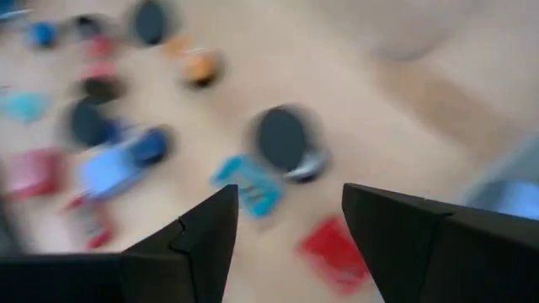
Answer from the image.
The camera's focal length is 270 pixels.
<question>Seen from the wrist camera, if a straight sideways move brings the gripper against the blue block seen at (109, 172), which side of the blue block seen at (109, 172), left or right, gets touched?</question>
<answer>right</answer>
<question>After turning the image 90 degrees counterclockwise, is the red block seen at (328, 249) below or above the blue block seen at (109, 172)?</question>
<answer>above</answer>
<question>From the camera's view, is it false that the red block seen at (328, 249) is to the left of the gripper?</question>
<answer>yes</answer>
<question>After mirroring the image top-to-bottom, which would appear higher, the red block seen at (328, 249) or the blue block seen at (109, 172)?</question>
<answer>the red block</answer>
